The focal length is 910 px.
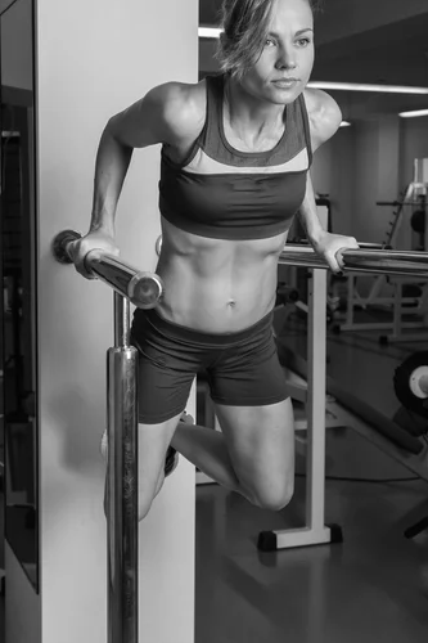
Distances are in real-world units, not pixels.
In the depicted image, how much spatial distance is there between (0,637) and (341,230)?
11765mm

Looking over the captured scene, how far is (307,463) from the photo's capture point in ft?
13.3

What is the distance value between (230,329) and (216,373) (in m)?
0.14

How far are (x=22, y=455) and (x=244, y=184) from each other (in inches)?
48.2

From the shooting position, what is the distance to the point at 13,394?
2.64 meters

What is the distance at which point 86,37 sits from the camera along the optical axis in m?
2.19

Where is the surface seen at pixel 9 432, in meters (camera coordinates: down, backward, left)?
(0.32, -2.66, 0.59)

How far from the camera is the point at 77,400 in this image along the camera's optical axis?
2.32 metres

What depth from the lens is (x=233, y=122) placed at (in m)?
1.68

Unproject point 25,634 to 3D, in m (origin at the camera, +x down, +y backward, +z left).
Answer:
(0.85, -2.51, 0.51)

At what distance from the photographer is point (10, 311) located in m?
2.63

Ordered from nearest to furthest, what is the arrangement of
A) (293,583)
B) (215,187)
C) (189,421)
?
(215,187) < (189,421) < (293,583)

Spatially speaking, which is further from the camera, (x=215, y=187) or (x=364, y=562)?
(x=364, y=562)

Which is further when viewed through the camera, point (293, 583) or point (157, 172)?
point (293, 583)

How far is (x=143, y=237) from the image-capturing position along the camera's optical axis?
7.65 ft

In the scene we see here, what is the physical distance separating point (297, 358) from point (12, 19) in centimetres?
334

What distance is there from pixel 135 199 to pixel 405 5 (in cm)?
749

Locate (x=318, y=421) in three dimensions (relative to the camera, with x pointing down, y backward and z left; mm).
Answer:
(438, -4012, -458)

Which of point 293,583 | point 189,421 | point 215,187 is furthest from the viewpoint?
point 293,583

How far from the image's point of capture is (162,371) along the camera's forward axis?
73.0 inches

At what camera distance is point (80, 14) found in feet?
7.14

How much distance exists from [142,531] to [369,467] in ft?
9.76
